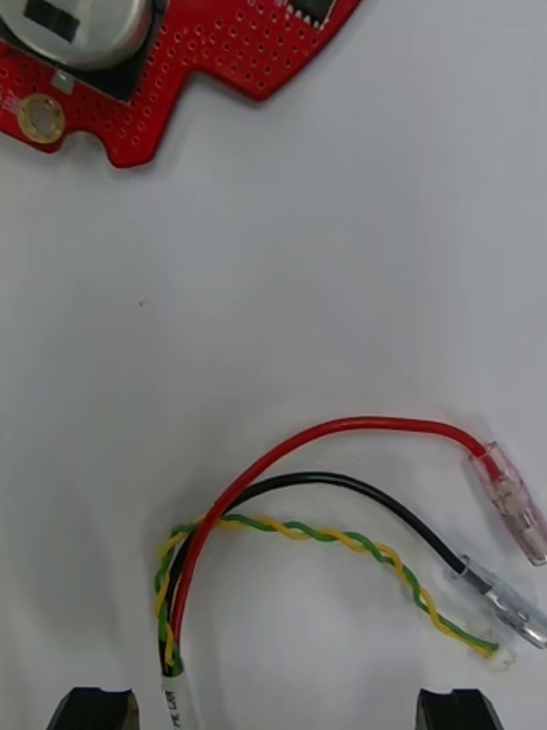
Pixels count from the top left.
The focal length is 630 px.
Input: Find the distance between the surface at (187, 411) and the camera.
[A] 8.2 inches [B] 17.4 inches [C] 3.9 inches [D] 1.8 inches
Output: [C]
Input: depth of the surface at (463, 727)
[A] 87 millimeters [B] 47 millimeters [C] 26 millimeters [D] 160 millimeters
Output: [A]
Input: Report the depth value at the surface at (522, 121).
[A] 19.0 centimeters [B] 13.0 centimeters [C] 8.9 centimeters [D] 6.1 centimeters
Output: [C]
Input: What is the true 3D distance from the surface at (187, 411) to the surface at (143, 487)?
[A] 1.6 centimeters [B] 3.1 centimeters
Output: [A]
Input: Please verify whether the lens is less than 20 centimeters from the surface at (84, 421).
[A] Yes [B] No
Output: [A]
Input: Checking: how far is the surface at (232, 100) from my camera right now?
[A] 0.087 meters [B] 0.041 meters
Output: [A]
